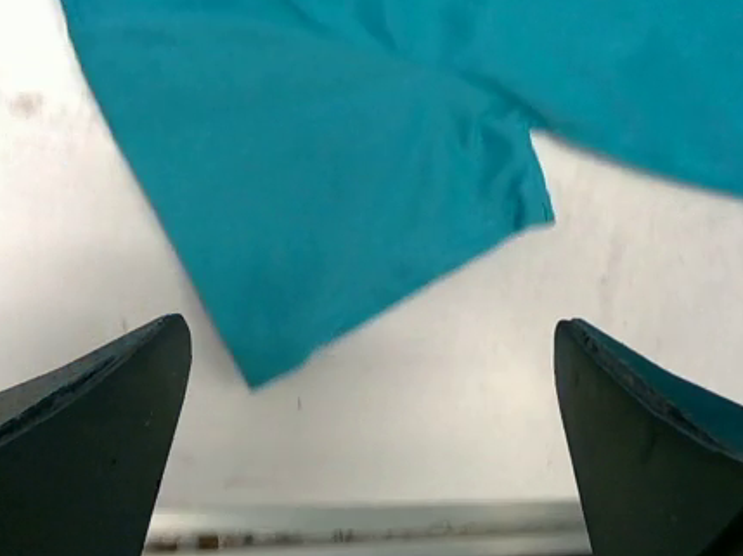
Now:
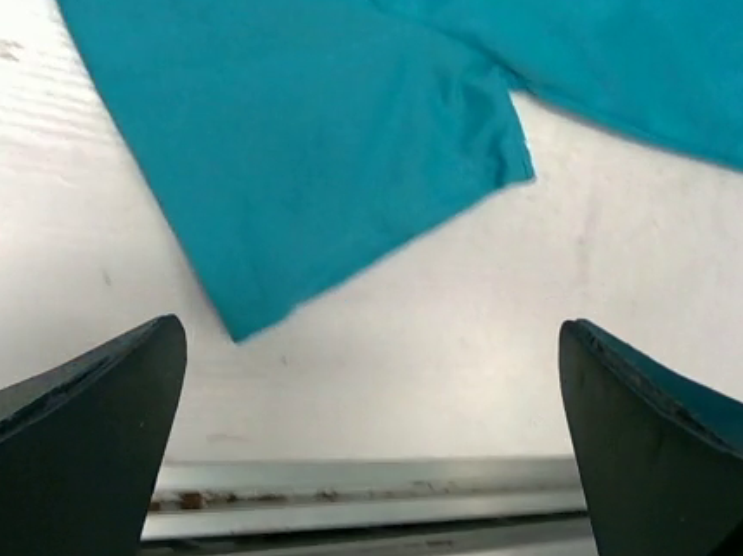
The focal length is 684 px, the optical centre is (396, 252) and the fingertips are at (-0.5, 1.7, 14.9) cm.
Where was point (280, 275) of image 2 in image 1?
[295, 320]
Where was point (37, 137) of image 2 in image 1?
[56, 186]
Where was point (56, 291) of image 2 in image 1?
[72, 336]
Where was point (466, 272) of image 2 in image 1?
[485, 315]
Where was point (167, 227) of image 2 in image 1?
[182, 273]
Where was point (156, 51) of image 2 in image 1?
[173, 101]
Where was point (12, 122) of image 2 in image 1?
[33, 172]
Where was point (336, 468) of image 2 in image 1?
[352, 510]
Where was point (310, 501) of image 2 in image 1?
[327, 542]
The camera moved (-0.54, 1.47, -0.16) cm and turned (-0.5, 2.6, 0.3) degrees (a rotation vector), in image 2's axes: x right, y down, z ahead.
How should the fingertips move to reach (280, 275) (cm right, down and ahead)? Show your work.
Match in image 1: (295, 320)
Lens distortion: small
With the camera's turn undone = (295, 320) rotated by (0.5, -2.6, -0.3) degrees = (263, 315)
Disparity in y = 315 − 275 = 40 px
Pixels from centre = 315 − 252 = 63 px
Depth = (focal length × move down − pixels from centre × move ahead) / disparity = (684 × 1.47 − 63 × (-0.16)) / 40 = (1005.48 − (-10.08)) / 40 = 1015.56 / 40 = 25.4 cm
Right of the camera = (x − centre x) × depth / focal length = (280 − 396) × 25.4 / 684 = -4.3 cm
Down from the camera = (y − centre y) × depth / focal length = (275 − 252) × 25.4 / 684 = 0.9 cm
Offset = (right, down, depth) − fingertips = (-4.3, 0.9, 25.4) − (-0.5, 1.7, 14.9) = (-3.8, -0.8, 10.5) cm
Between the fingers? no
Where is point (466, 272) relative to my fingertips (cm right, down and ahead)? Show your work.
Match in image 1: (485, 315)
Lens distortion: small
With the camera's turn undone = (485, 315) rotated by (0.5, -2.6, -0.3) degrees = (454, 308)
Disparity in y = 308 − 272 = 36 px
Pixels from centre = 308 − 252 = 56 px
Depth = (focal length × move down − pixels from centre × move ahead) / disparity = (684 × 1.47 − 56 × (-0.16)) / 36 = (1005.48 − (-8.96)) / 36 = 1014.44 / 36 = 28.2 cm
Right of the camera = (x − centre x) × depth / focal length = (466 − 396) × 28.2 / 684 = 2.9 cm
Down from the camera = (y − centre y) × depth / focal length = (272 − 252) × 28.2 / 684 = 0.8 cm
Offset = (right, down, depth) − fingertips = (2.9, 0.8, 28.2) − (-0.5, 1.7, 14.9) = (3.4, -0.9, 13.3) cm
Between the fingers? no
